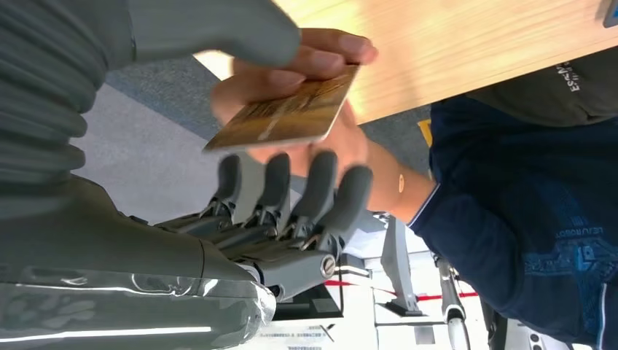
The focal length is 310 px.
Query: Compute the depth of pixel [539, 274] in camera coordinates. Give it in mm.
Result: Looking through the camera, pixel [539, 274] is about 396 millimetres away.
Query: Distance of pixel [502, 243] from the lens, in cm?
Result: In camera coordinates, pixel [502, 243] has a depth of 41.5 centimetres.
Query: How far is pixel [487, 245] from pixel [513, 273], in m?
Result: The distance of pixel [487, 245] from pixel [513, 273] is about 0.048 metres.
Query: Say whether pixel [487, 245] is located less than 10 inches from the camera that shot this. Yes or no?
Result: no
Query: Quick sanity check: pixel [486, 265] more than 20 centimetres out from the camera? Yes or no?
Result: yes
